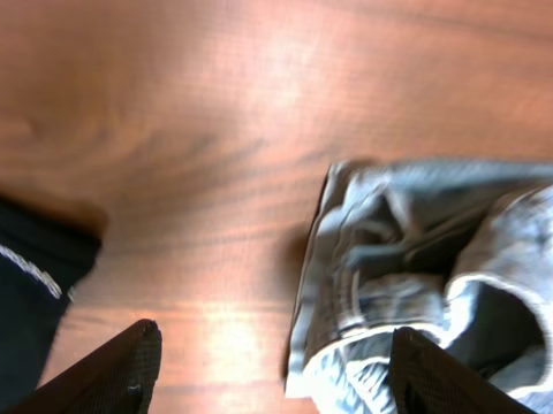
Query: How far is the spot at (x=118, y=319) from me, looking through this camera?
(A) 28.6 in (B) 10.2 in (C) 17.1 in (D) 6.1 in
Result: B
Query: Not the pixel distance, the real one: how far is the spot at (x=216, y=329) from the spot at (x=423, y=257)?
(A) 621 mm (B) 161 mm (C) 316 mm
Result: B
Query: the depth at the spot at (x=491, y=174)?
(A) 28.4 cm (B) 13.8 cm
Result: A
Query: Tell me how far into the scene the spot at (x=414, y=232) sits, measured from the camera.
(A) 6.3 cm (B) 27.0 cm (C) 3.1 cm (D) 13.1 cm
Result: B
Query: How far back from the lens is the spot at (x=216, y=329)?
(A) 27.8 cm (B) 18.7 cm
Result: A
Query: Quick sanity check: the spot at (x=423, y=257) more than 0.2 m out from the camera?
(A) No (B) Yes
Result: B
